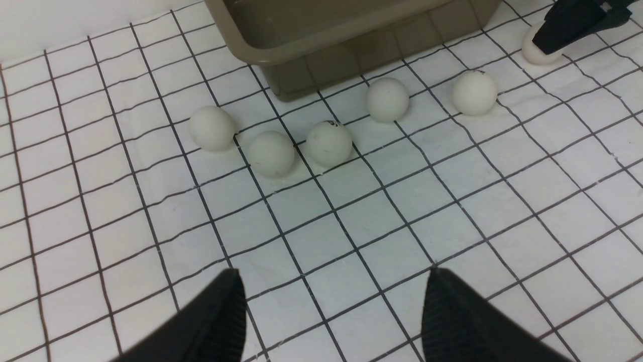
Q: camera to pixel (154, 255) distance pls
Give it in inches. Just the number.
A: 14.4
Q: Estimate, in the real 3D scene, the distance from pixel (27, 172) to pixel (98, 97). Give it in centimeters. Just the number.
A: 9.8
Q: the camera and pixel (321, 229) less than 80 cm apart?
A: yes
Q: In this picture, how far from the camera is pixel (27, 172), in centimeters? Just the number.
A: 41.2
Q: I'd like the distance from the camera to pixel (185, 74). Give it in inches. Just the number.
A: 18.5
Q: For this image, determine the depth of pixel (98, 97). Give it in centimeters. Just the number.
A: 45.7
